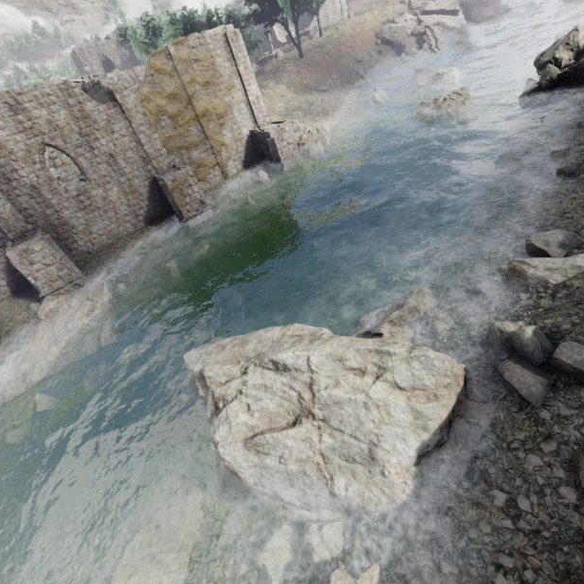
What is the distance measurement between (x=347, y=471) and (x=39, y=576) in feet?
33.2

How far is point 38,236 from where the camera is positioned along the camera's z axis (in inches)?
697

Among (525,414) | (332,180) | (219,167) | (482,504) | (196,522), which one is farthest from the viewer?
(219,167)

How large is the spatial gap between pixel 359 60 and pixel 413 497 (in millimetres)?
50500

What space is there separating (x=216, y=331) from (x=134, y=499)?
702cm

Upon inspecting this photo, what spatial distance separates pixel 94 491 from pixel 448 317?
44.2 ft

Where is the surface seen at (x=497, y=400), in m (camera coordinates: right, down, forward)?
(4.91, 2.58, 7.25)

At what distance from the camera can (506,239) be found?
37.6 feet

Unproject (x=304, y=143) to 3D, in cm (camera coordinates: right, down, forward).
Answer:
(115, -1308, 2675)

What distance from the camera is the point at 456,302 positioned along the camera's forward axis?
33.8 ft

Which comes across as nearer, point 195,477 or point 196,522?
point 196,522

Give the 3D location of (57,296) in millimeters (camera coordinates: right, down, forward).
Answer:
(-14586, 257, 19183)

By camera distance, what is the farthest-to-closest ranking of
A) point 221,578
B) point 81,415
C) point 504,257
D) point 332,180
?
point 332,180 → point 81,415 → point 504,257 → point 221,578

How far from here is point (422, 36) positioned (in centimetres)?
4567

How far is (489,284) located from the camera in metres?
9.95

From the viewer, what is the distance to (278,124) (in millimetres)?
25406

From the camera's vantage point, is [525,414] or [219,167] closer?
[525,414]

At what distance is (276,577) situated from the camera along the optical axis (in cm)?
701

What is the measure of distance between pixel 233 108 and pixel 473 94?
20.4 metres

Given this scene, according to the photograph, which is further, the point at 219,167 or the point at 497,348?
the point at 219,167

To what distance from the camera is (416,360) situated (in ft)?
23.2

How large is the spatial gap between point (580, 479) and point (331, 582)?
4.96 meters

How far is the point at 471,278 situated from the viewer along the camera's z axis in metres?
10.9
